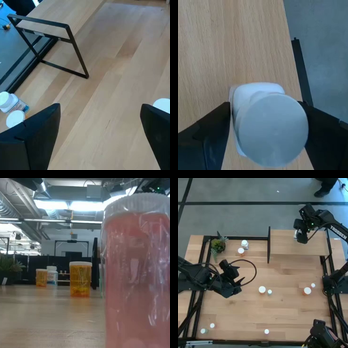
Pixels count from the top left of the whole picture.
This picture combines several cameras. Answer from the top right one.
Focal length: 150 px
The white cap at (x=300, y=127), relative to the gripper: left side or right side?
Right
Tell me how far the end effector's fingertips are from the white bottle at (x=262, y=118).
About 3.2 cm
